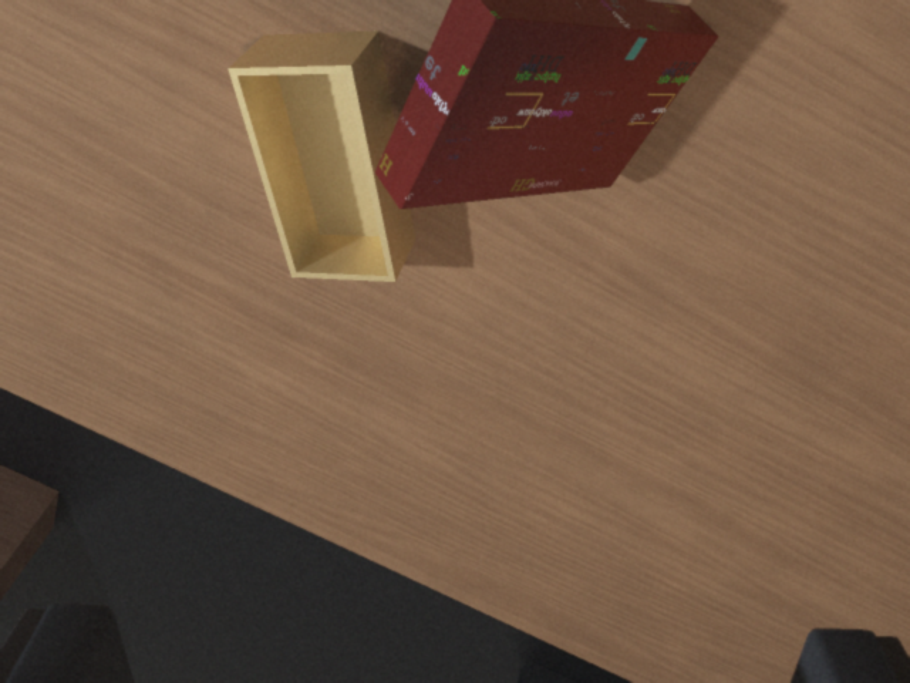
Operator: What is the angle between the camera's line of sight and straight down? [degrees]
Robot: 44
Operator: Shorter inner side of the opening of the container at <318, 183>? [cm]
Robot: 6.3
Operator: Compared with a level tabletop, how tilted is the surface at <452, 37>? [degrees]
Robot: 42
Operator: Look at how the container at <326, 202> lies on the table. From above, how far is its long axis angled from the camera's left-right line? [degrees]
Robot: 83
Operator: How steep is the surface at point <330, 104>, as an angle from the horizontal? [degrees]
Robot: 0
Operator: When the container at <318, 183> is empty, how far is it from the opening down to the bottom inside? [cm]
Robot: 4.4
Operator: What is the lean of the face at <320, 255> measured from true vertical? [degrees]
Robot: 0
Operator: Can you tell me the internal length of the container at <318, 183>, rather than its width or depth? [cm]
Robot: 13.1
